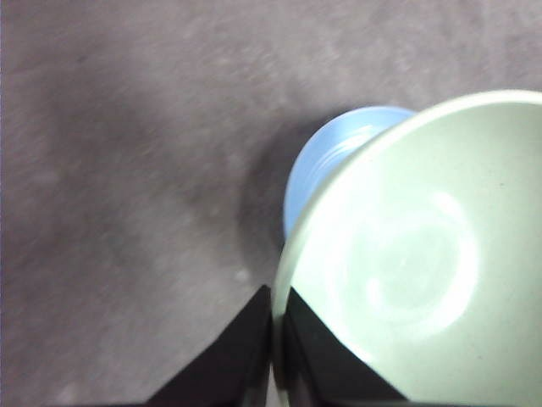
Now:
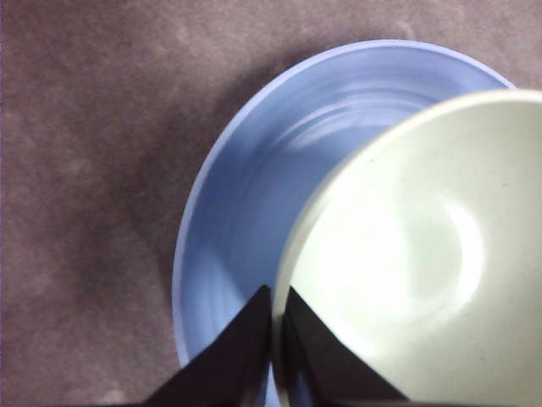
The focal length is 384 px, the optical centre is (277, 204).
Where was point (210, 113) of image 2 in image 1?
[296, 140]
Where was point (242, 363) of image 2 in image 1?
on the gripper
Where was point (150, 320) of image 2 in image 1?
[264, 237]
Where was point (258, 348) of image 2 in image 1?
on the gripper
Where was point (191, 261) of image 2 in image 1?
[292, 203]
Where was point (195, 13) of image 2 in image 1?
[289, 93]
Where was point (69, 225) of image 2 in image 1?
[229, 186]
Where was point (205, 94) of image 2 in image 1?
[293, 131]
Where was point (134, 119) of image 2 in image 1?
[260, 140]
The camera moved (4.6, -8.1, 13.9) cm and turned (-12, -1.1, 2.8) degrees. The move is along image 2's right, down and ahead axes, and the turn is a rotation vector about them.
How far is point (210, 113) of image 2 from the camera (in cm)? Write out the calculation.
Match in image 1: (296, 140)
Lens distortion: small
With the camera's turn undone = (296, 140) rotated by (12, 1.1, -2.8) degrees = (299, 52)
Parallax in x = 299 - 210 = 89 px
Pixels from centre = 299 - 277 = 22 px
Depth = (focal length × move right - pixels from centre × move ahead) / parallax = (384 × 4.6 - 22 × 13.9) / 89 = (1766.4 - 305.8) / 89 = 1460.6 / 89 = 16.4 cm
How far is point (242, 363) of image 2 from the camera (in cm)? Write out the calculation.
Match in image 1: it moves with the camera, so can't triangulate
Depth ≈ 7.8 cm
